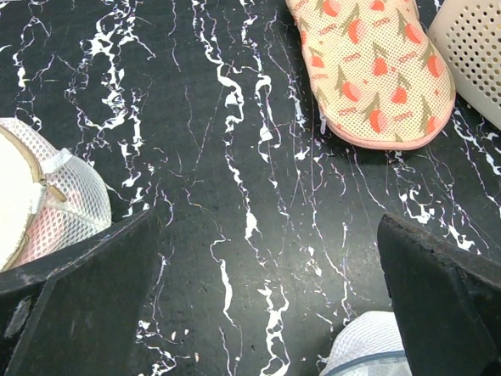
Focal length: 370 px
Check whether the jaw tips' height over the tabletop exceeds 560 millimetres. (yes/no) No
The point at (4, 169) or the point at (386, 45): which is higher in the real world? point at (4, 169)
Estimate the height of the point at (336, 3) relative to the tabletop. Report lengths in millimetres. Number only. 54
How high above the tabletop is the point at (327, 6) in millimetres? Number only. 51
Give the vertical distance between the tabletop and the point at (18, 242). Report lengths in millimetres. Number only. 96
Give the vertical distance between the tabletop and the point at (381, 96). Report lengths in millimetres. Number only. 41
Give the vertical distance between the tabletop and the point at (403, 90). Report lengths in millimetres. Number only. 47
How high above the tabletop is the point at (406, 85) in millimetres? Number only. 49
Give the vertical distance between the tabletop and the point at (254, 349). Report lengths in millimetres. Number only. 0
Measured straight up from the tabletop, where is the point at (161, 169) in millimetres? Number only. 0
